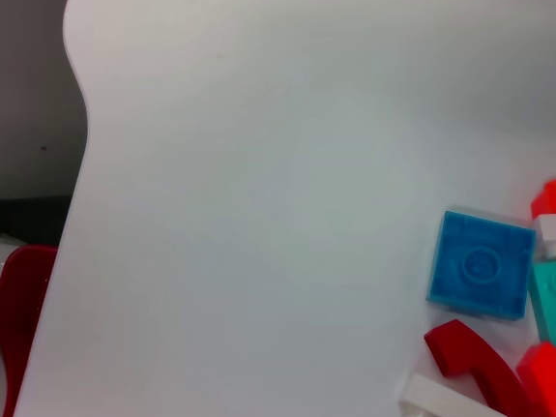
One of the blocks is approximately 3 centimetres in width.
